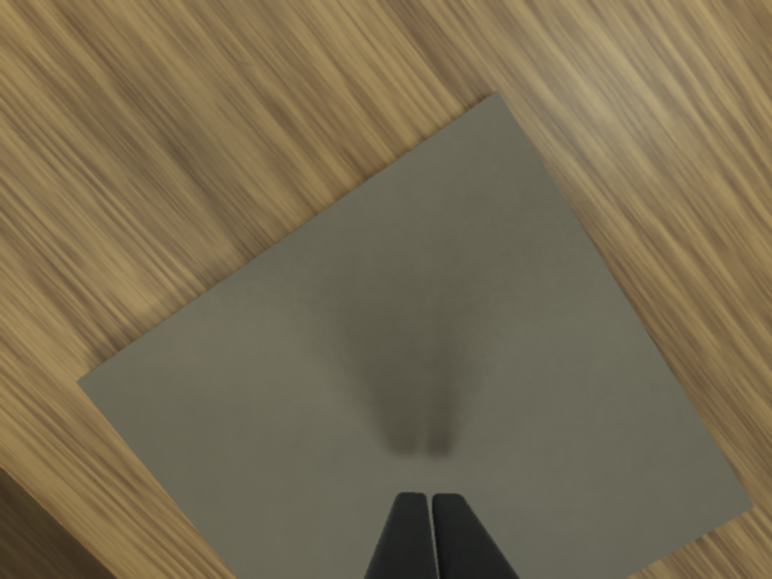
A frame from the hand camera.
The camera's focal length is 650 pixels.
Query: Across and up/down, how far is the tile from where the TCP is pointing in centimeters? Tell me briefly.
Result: Roughly 0 cm left and 2 cm up.
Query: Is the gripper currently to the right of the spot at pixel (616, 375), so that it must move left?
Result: No.
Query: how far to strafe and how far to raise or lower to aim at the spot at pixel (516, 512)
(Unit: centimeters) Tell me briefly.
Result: Roughly 2 cm right and 1 cm down.
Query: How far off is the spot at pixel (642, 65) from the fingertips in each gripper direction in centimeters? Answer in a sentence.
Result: Move the gripper 4 cm right, 8 cm up and 2 cm forward.
